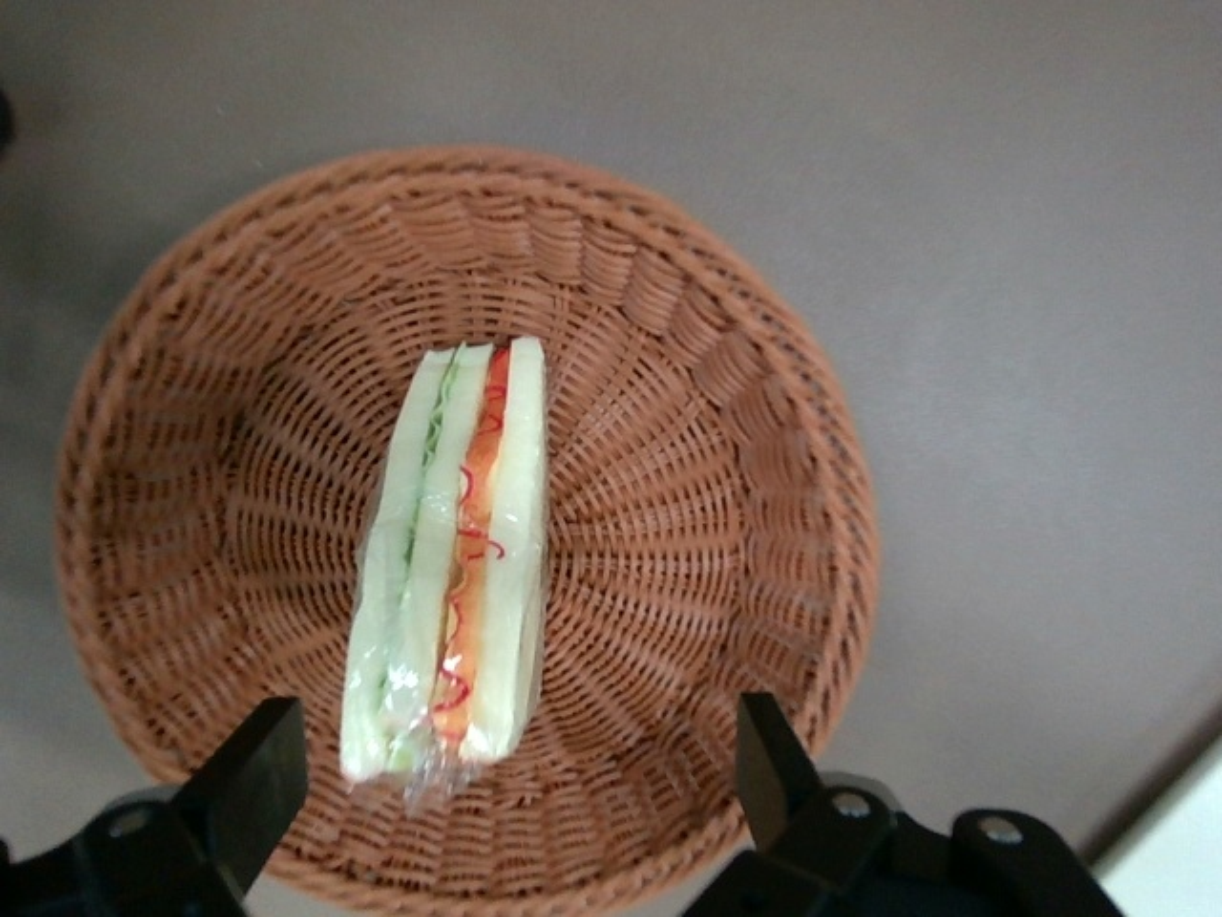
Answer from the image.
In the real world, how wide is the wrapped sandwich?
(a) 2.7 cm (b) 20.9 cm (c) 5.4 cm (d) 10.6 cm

c

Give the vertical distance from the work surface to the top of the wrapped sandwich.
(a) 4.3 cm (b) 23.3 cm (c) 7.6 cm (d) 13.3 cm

d

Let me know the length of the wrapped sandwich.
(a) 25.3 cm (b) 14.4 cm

b

